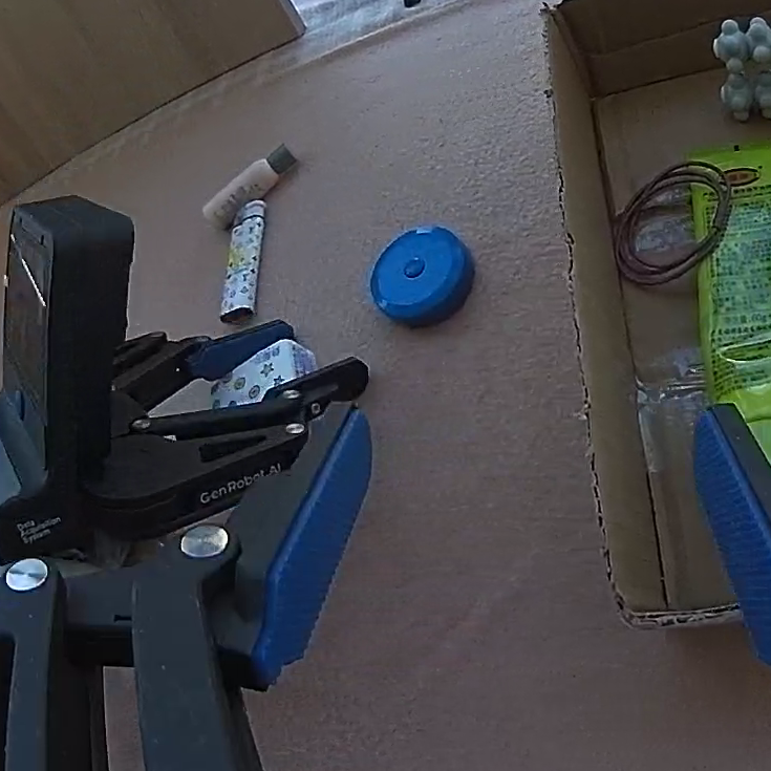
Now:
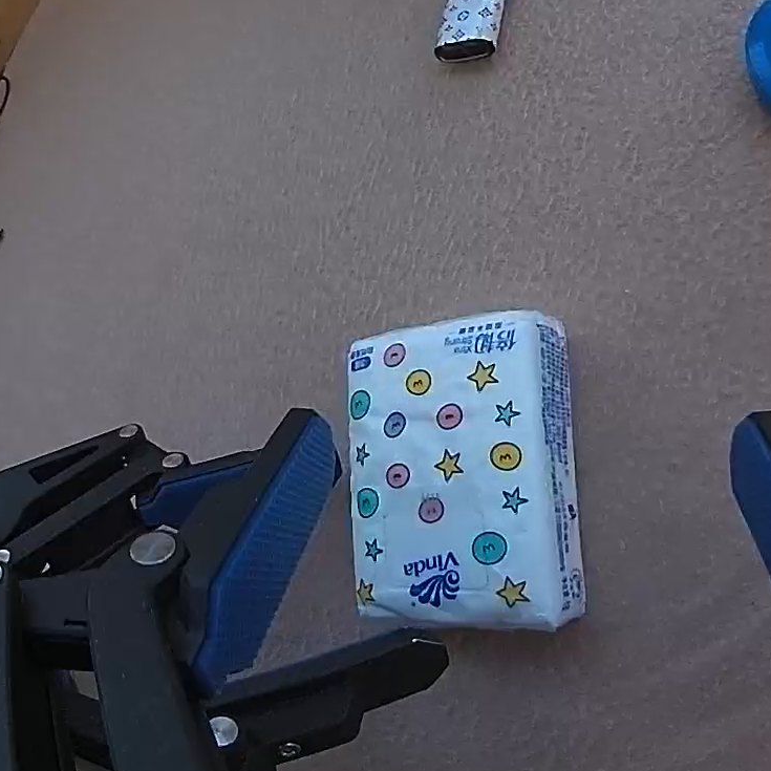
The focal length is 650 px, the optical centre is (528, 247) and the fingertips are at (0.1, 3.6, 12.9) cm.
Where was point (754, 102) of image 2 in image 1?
[383, 315]
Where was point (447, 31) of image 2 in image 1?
[225, 305]
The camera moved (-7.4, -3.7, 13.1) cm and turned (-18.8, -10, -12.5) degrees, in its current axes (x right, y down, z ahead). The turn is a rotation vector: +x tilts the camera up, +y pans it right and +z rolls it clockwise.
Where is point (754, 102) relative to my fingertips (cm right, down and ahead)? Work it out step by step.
Match in image 1: (383, 315)
Lens distortion: too large to triangulate
Depth by eye ≈ 17.3 cm
Right of the camera ≈ 6.4 cm
Down from the camera ≈ -4.1 cm
Offset = (right, down, depth) - fingertips = (6.4, -4.1, 17.3) - (0.1, 3.6, 12.9) = (6.3, -7.7, 4.4) cm
Would the fingertips close on that exact spot? no
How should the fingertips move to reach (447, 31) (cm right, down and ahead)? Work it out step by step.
Match in image 1: (225, 305)
Lens distortion: too large to triangulate
Depth by eye ≈ 21.5 cm
Right of the camera ≈ -2.8 cm
Down from the camera ≈ -7.5 cm
Offset = (right, down, depth) - fingertips = (-2.8, -7.5, 21.5) - (0.1, 3.6, 12.9) = (-2.9, -11.1, 8.6) cm
Would the fingertips close on that exact spot? no
